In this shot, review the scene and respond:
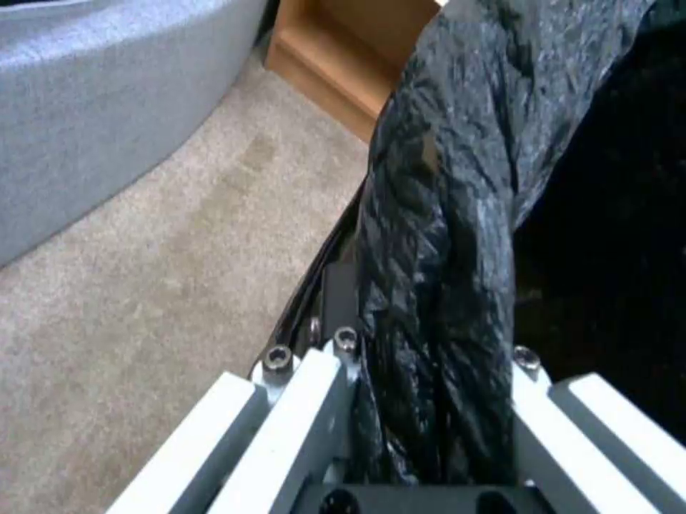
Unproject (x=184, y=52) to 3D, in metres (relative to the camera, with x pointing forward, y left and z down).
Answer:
(0.453, 0.205, -0.198)

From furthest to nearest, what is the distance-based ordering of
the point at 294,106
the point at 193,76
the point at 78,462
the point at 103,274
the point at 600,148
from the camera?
the point at 294,106 → the point at 193,76 → the point at 103,274 → the point at 78,462 → the point at 600,148

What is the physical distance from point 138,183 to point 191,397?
9.88 inches

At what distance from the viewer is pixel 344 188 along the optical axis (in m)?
0.719

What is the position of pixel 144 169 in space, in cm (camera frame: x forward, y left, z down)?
(49.6, 28.2, -9.1)

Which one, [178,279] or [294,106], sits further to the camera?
[294,106]

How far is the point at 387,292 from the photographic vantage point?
9.0 cm

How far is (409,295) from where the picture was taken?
86 mm

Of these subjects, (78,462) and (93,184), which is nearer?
(78,462)

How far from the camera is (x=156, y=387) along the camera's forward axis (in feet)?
1.240

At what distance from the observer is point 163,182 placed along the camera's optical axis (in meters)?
0.513

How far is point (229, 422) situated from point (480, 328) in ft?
0.179

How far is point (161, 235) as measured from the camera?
0.467 m

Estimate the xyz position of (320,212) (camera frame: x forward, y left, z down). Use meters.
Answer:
(0.643, 0.040, -0.059)

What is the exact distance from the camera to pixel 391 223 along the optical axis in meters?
0.093

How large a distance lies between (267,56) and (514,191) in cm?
82.1

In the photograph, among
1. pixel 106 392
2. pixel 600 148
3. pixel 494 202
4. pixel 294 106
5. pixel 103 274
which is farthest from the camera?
pixel 294 106

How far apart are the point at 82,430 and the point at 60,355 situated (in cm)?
6.5

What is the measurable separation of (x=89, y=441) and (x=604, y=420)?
0.406m

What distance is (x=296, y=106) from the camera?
2.585 ft

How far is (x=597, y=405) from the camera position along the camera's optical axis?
0.070 metres

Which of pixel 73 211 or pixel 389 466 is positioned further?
pixel 73 211

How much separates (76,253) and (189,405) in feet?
0.625
